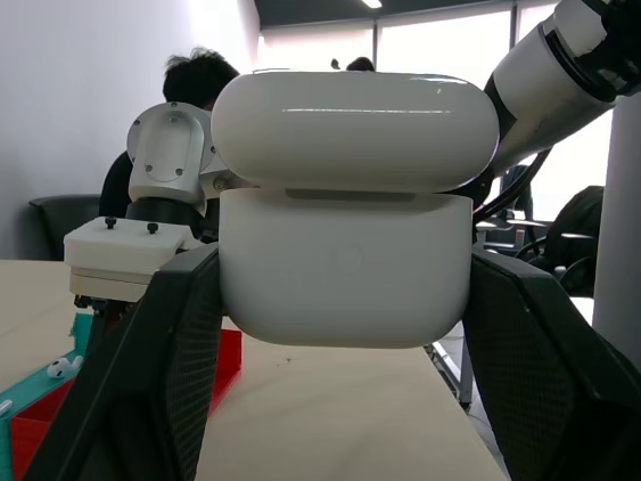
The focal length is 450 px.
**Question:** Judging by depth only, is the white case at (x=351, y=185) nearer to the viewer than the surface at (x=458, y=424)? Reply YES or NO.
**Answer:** YES

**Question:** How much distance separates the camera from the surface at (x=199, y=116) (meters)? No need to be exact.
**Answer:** 0.29 meters

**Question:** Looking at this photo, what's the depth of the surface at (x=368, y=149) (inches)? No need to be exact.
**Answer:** 3 inches

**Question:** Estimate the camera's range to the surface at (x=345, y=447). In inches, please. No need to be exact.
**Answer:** 11 inches

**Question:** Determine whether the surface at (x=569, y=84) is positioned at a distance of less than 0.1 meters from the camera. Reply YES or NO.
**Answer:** NO

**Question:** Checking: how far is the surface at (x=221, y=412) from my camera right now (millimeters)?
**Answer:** 312 millimeters

